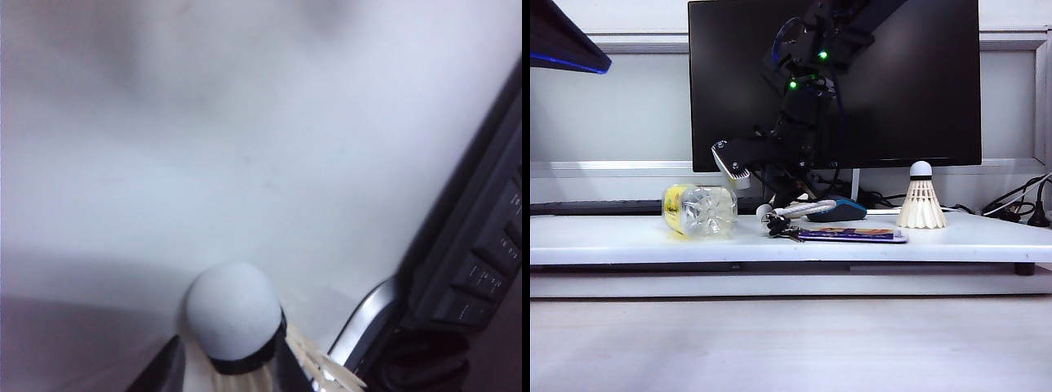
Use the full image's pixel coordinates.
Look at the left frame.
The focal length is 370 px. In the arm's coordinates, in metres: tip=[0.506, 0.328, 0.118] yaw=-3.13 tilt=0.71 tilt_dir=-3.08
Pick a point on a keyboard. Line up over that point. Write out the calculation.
Keyboard: at (481, 261)
Spot straight below the gripper: (203, 308)
Offset right in the picture ≈ 0.136 m
Offset up in the picture ≈ -0.038 m, after correcting for the viewing angle (in raw pixels, the point is above the landing spot)
Picture right, in the arm's axes = (cos(yaw), sin(yaw)) = (cos(-3.13), sin(-3.13)) = (-1.000, -0.012)
Picture up, in the arm's axes = (-sin(yaw), cos(yaw)) = (0.012, -1.000)
Move = offset right × picture right + offset up × picture up = 0.136 × (-1.000, -0.012) + (-0.038) × (0.012, -1.000) = (-0.136, 0.036) m
Target = tip + move = (0.506, 0.328) + (-0.136, 0.036) = (0.370, 0.364) m
Length of the move = √((-0.136)² + 0.036²) = 0.141 m
Lined up before the move (within 0.02 m)? 0.141 ≥ 0.02, so no
